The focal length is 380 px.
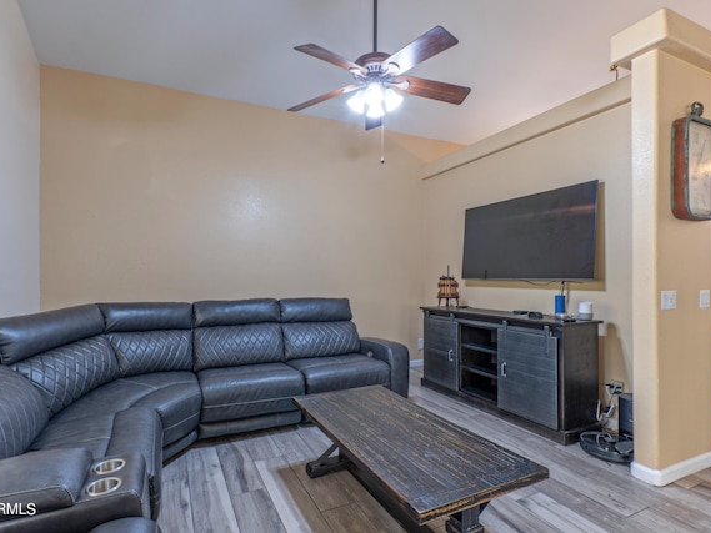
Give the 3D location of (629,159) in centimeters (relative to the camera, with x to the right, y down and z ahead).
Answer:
(202, -79, 288)

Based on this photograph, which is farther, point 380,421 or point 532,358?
point 532,358

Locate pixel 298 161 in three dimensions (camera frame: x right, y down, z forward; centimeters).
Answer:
(-66, -119, 435)

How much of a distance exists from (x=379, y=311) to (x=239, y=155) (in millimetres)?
2451

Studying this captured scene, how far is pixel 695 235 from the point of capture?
2.50 metres

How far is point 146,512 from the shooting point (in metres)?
1.31

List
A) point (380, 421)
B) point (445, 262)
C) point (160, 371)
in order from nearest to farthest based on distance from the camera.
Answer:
point (380, 421), point (160, 371), point (445, 262)

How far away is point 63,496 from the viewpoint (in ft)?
3.58

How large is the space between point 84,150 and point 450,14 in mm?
3335

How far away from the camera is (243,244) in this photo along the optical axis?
4.07m

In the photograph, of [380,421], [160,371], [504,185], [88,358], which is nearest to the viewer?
[380,421]

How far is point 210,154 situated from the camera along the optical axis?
391cm

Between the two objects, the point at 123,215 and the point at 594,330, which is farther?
the point at 123,215

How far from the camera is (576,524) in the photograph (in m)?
1.91

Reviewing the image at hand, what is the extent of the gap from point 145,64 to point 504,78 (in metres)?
3.37

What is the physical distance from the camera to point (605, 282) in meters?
3.05

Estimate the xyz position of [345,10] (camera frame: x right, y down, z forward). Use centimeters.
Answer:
(-8, -195, 291)

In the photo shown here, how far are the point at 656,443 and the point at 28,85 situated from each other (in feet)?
16.4

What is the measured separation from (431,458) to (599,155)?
2736mm

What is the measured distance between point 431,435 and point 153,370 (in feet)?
7.64

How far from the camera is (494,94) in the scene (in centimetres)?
410

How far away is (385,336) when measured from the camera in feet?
15.9

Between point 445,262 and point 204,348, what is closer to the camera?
point 204,348
